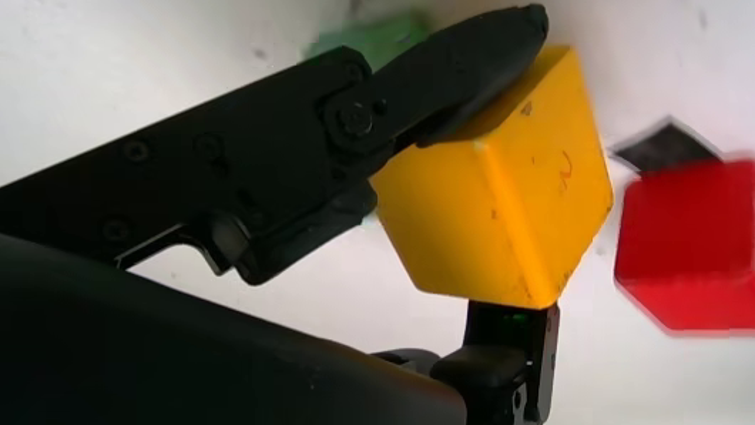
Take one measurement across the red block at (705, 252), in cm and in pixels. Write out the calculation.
True span ≈ 6.2 cm
Edges: (705, 163), (705, 331)
Apparent span = 331 − 163 = 168 px
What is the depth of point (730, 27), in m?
0.150
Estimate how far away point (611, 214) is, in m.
0.249
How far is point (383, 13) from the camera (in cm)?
18.1
